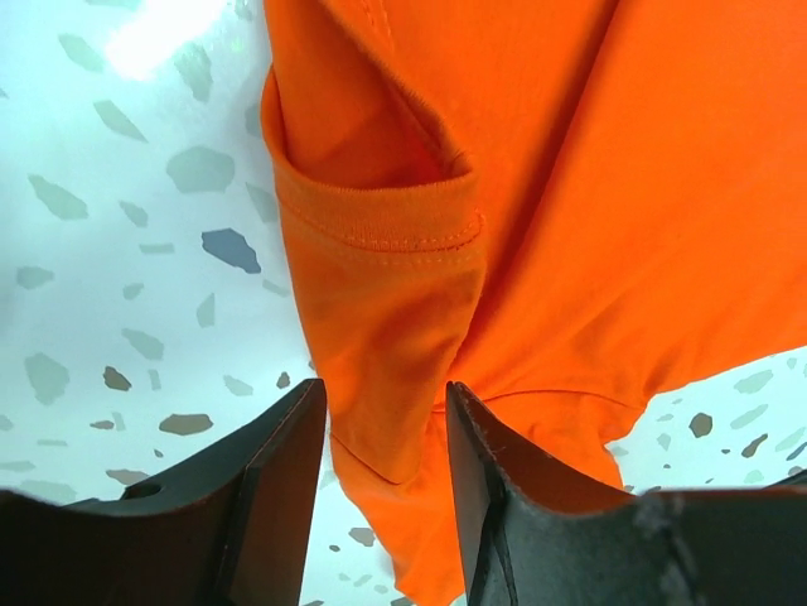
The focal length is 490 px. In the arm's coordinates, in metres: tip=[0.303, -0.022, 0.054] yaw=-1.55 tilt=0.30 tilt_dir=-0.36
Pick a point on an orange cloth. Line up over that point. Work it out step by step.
Orange cloth: pixel (545, 198)
Spot straight below the gripper: (379, 346)
Gap right in the image ~ 0.058 m
Gap up in the image ~ 0.043 m
Image right, in the arm's axes = (cos(yaw), sin(yaw)) = (cos(-1.55), sin(-1.55)) = (0.021, -1.000)
Image up, in the arm's axes = (-sin(yaw), cos(yaw)) = (1.000, 0.021)
Move = gap right * image right + gap up * image up = 0.058 * (0.021, -1.000) + 0.043 * (1.000, 0.021) = (0.044, -0.057) m
Target = tip + move = (0.303, -0.022) + (0.044, -0.057) = (0.347, -0.079) m
Distance to move = sqrt(0.044**2 + (-0.057)**2) = 0.072 m
Lined up before moving (within 0.02 m)? 0.072 >= 0.02, so no
